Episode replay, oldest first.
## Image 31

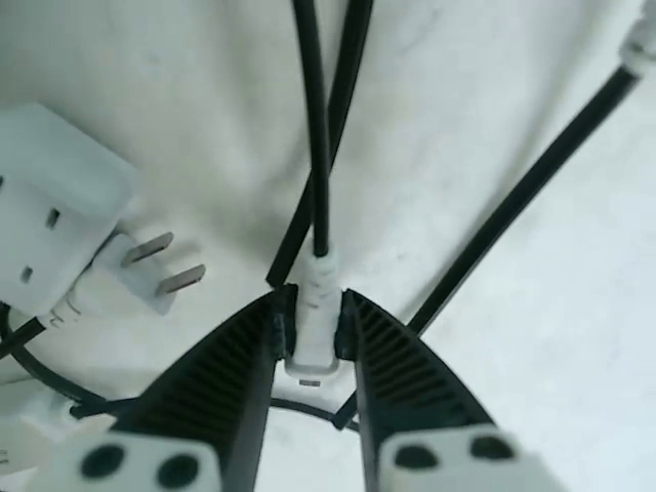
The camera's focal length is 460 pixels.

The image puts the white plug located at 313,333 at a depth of 4.8 inches.
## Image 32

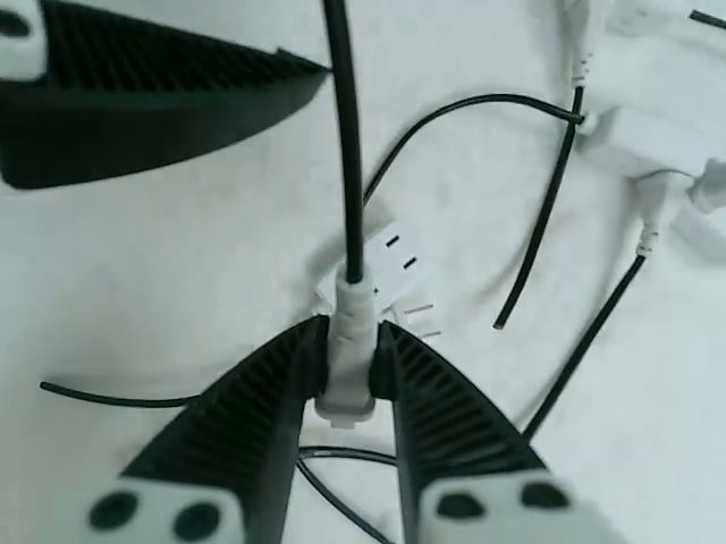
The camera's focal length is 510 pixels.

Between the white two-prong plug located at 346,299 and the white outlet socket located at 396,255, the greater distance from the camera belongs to the white outlet socket.
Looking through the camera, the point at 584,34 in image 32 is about 9.3 inches away.
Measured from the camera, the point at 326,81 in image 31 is 3.8 inches away.
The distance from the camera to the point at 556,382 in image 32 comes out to 9.6 inches.
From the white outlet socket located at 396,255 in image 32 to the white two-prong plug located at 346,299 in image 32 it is 4.2 inches.
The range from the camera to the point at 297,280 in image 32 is 9.3 inches.
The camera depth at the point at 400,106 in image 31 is 3.9 inches.
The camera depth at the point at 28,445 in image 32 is 8.6 inches.
